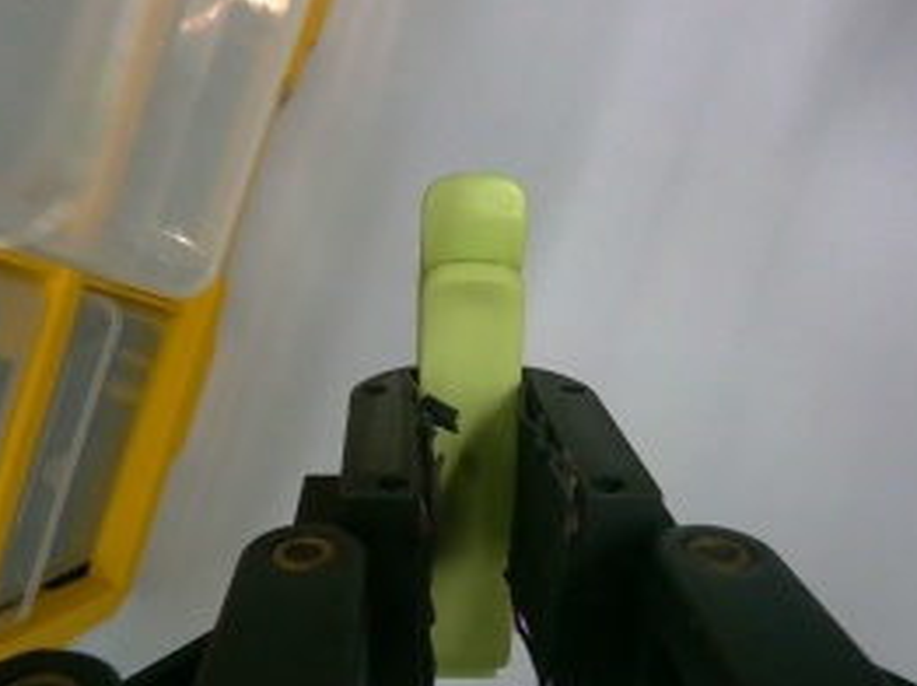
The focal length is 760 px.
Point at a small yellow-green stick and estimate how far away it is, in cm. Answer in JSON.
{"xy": [470, 337], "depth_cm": 8.3}
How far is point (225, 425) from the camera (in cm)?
34.4
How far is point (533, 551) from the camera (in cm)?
8.5
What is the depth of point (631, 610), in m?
0.077
